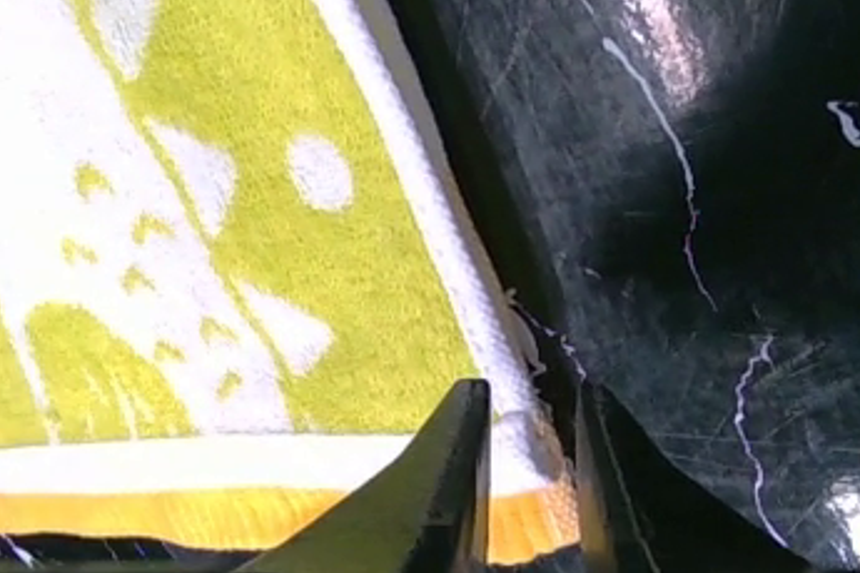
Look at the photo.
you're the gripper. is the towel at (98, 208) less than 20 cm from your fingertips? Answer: yes
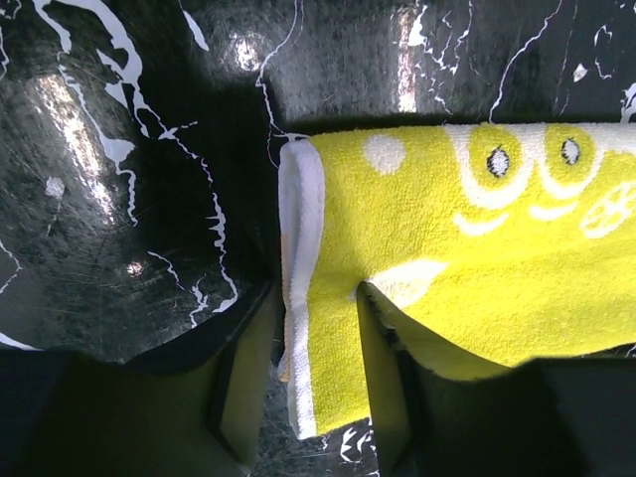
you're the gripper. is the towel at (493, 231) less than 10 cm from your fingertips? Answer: yes
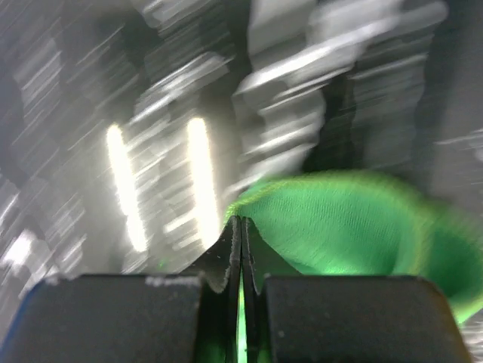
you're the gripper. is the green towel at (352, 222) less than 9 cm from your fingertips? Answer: yes
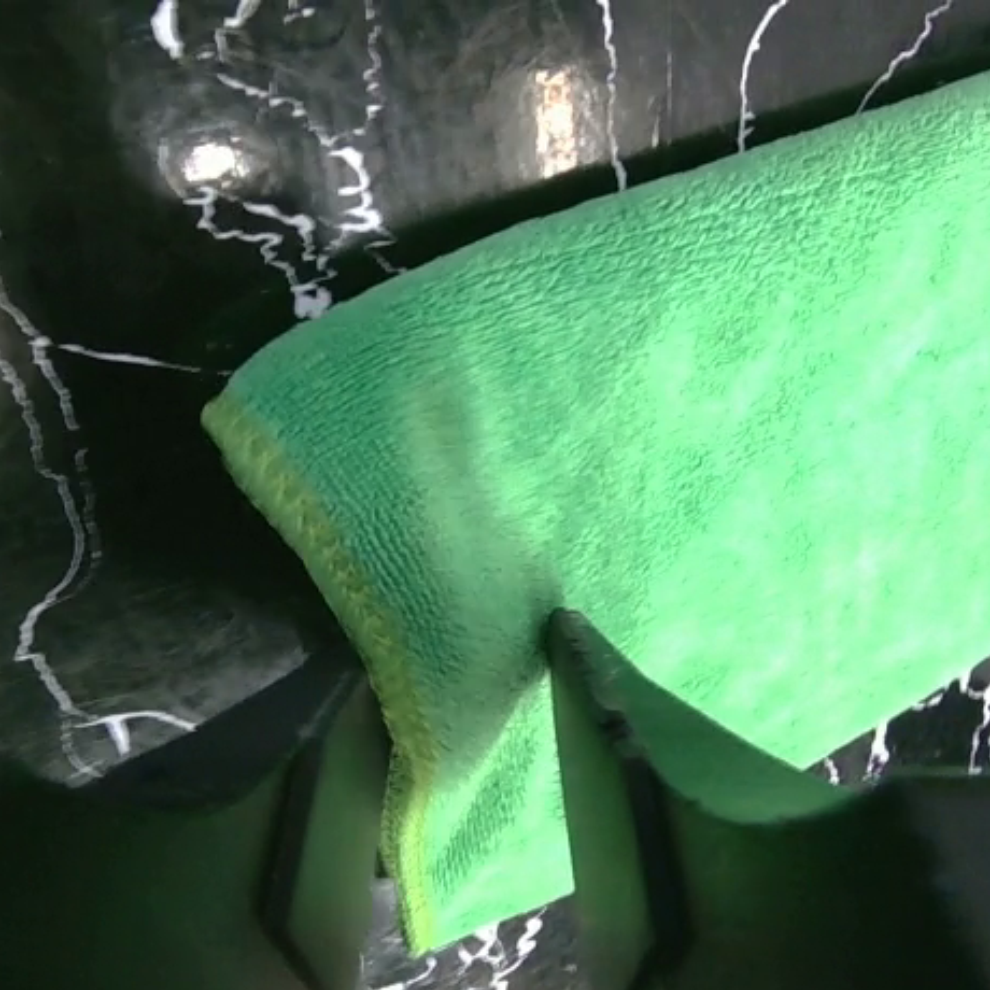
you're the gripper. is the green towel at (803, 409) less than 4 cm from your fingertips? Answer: no
